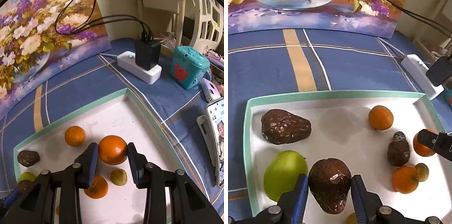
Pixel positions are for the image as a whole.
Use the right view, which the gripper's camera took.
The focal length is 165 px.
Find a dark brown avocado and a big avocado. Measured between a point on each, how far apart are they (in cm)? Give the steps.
Dark brown avocado: at (330, 189), depth: about 10.8 cm
Big avocado: at (285, 127), depth: about 16.2 cm
Difference in the image plane: about 6.2 cm
Depth difference = 16.2 - 10.8 = 5.4 cm
Distance = sqrt(difference in the image plane^2 + depth difference^2) = sqrt(6.2^2 + 5.4^2) = 8.2 cm
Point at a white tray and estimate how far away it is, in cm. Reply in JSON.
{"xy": [330, 95], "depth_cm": 20.1}
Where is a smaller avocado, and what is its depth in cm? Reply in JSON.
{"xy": [398, 149], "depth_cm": 18.3}
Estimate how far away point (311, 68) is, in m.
0.238
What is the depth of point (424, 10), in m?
0.375
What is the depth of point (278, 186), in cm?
13.0
